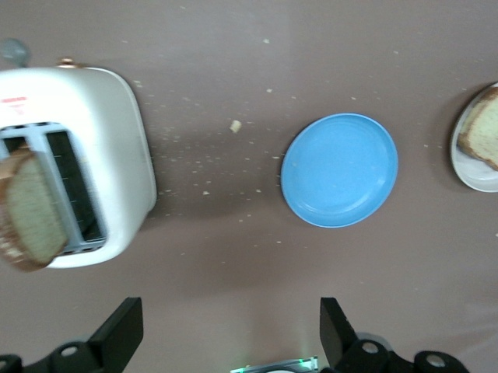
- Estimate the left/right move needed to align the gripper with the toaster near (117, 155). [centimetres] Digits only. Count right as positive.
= -14.2
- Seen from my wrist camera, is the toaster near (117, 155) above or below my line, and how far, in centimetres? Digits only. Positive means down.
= -8.5
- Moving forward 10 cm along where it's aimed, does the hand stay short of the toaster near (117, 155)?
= Yes
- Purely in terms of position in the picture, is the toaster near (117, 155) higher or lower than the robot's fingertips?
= Higher
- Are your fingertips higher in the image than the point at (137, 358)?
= Yes
